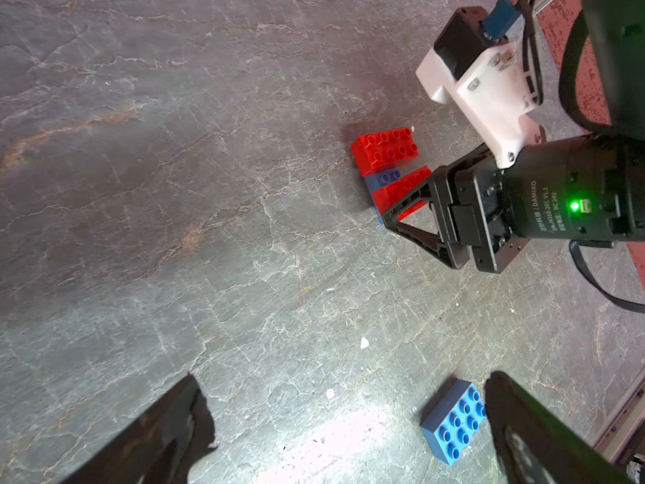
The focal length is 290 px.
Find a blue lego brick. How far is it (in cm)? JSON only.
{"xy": [457, 416], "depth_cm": 26.3}
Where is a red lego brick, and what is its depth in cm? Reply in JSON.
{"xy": [379, 149], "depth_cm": 27.5}
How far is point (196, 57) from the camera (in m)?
0.253
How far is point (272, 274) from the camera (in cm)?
24.1
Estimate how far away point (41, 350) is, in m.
0.170
